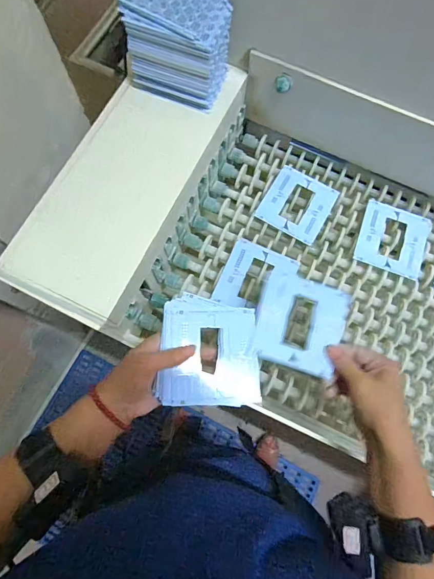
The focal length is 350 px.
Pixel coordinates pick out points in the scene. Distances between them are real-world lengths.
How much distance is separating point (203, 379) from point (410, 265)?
0.36 metres

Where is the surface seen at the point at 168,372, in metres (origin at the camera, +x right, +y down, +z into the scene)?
(-0.054, 0.094, 0.399)

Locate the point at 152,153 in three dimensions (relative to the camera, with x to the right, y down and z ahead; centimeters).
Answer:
(-8.5, -18.1, 46.8)

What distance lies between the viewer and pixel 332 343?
427 mm

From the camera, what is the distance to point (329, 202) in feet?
1.82

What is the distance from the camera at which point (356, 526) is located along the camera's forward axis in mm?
355

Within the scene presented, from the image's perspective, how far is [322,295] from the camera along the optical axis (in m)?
0.44

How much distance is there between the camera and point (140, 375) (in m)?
0.40

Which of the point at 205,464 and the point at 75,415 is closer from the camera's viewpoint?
the point at 75,415

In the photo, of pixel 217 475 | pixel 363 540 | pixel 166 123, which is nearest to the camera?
pixel 363 540

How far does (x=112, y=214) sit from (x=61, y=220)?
6.3 cm

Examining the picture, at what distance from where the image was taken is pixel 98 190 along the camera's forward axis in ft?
1.48

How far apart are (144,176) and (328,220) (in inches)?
11.40

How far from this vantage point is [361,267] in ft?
1.77

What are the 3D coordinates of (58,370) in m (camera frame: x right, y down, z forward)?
(-0.688, 0.352, 1.536)

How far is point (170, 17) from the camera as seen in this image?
398mm

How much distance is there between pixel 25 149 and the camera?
2.275ft

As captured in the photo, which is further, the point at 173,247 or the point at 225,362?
the point at 173,247

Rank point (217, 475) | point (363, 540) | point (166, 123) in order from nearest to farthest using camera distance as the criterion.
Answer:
point (363, 540)
point (217, 475)
point (166, 123)

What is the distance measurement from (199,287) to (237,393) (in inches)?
7.09

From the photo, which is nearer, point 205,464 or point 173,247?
point 205,464

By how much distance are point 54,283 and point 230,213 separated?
28.0 centimetres

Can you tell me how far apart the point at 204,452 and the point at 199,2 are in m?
0.53
